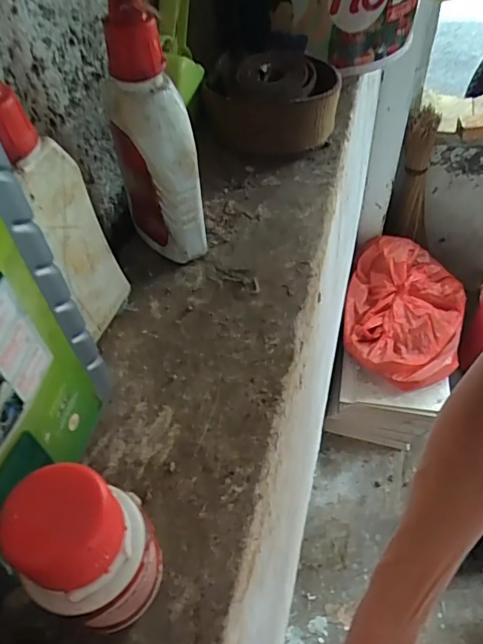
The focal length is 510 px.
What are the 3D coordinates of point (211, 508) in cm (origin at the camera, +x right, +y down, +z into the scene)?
(-1.3, 8.1, 21.8)

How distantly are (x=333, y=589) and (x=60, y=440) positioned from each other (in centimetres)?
97.7

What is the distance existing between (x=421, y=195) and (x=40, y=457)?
122.5 centimetres

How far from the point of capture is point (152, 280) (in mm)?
305

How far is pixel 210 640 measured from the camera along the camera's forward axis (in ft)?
0.616

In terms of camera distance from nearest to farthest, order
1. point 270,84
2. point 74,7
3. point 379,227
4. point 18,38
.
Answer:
point 18,38 → point 74,7 → point 270,84 → point 379,227

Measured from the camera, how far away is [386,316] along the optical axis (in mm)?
1103

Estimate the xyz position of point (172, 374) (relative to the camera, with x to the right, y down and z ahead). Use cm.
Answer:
(-3.6, 2.7, 26.2)

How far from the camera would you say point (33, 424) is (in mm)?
184

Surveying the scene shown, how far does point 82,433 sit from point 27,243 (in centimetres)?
9.2

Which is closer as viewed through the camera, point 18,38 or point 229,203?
point 18,38

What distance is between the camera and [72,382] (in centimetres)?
20.8

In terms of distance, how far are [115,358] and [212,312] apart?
59 millimetres

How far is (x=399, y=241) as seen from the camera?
118.5 centimetres

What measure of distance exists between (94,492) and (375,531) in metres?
1.065

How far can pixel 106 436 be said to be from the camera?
24.1 centimetres

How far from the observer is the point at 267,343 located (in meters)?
0.272

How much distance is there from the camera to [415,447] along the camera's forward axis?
1.191 metres

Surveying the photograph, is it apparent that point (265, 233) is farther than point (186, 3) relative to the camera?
No

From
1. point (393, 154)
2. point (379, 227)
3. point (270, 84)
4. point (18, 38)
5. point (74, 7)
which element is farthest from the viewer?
point (379, 227)

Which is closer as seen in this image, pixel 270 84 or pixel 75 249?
pixel 75 249

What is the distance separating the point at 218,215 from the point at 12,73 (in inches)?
5.83

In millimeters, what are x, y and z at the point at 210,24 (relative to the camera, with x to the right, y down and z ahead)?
(-27, -259, 440)
